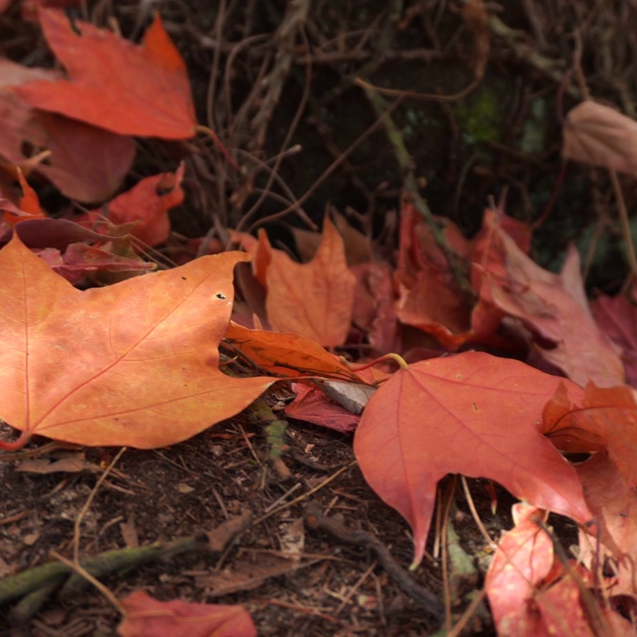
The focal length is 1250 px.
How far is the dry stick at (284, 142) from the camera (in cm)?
47.7
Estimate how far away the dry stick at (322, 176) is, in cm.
49.6
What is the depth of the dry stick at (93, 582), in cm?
32.2
